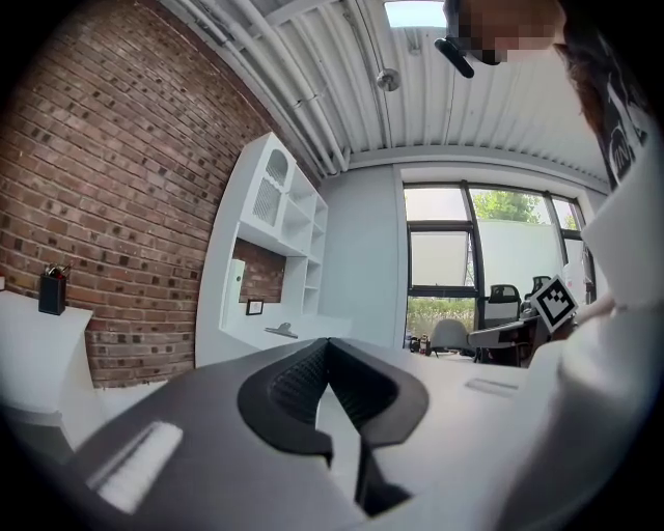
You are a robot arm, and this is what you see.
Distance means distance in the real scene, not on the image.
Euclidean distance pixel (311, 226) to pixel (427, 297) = 1.57 m
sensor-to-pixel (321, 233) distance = 1.64 m
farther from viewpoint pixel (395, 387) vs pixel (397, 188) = Pixel (397, 188)
